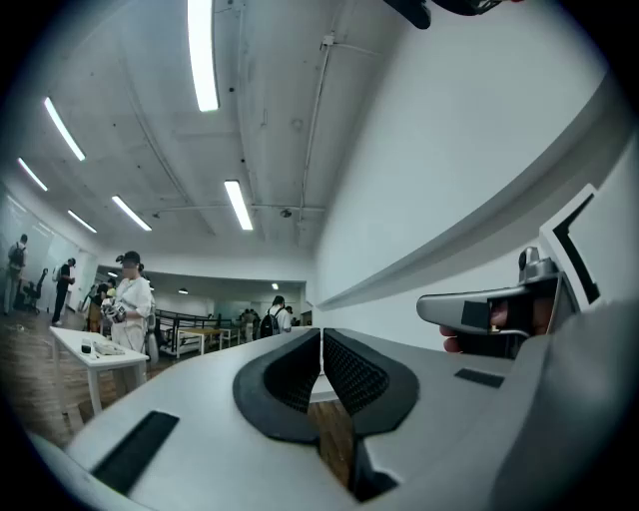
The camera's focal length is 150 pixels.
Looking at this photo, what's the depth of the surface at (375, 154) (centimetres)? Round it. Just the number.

103

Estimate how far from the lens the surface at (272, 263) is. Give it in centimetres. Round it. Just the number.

375

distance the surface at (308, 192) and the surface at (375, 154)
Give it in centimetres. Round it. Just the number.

154

